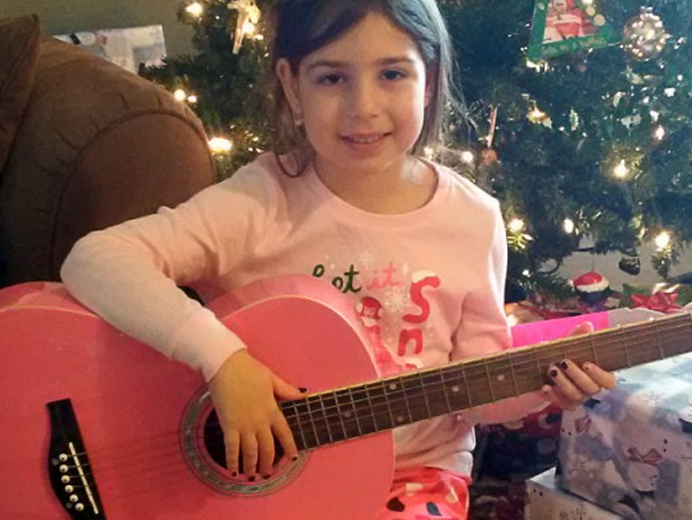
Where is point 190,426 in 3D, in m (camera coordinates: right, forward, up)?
(-0.16, 1.19, -0.17)

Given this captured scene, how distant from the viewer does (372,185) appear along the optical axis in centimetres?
133

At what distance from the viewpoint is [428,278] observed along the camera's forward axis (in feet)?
4.29

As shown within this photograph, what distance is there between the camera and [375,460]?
1.22 meters

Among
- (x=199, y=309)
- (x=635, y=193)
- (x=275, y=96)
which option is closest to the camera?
(x=199, y=309)

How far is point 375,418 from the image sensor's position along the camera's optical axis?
3.92 ft

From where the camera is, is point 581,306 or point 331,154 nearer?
point 331,154

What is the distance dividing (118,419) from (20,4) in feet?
5.71

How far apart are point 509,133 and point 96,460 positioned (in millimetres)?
1031

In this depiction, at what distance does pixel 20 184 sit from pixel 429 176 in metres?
0.58

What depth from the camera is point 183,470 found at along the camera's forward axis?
3.91 ft

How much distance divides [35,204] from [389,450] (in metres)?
0.64

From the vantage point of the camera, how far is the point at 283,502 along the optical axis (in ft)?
3.97

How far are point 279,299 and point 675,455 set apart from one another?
0.56 meters

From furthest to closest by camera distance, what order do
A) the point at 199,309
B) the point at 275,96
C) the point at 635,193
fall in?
the point at 635,193 → the point at 275,96 → the point at 199,309

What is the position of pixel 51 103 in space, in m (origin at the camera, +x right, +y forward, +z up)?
(-0.40, 1.60, 0.21)

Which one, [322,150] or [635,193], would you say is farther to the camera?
[635,193]

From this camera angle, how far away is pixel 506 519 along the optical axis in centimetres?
200

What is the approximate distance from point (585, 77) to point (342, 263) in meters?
0.76

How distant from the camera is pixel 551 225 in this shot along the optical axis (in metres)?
2.02

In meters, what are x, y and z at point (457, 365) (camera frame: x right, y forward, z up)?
(0.12, 1.22, -0.11)

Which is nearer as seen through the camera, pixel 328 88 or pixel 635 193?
pixel 328 88

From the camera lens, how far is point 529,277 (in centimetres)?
202
